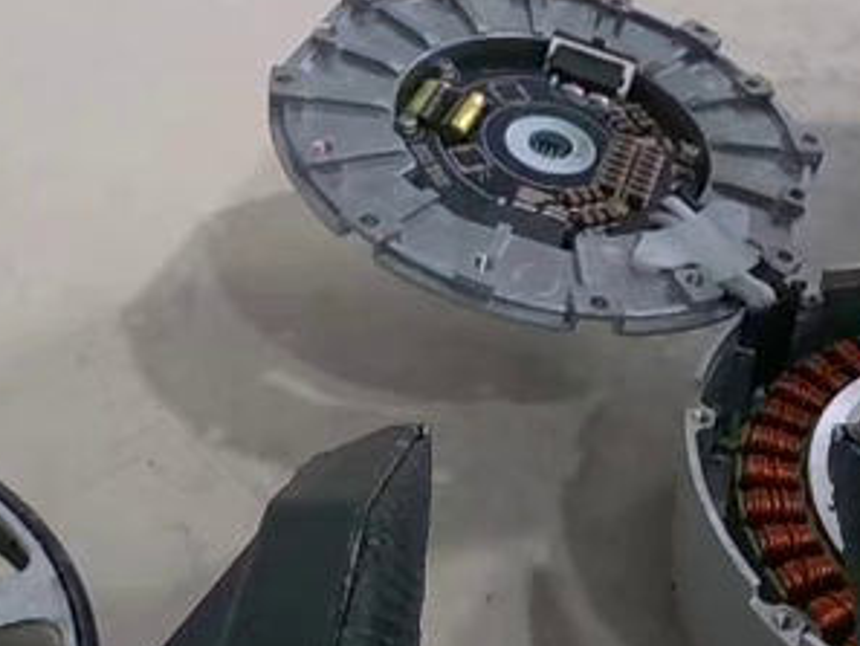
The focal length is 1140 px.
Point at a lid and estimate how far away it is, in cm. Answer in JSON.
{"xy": [554, 154], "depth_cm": 18.1}
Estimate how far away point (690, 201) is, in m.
0.174
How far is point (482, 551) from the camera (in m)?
0.165
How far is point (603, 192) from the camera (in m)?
0.176
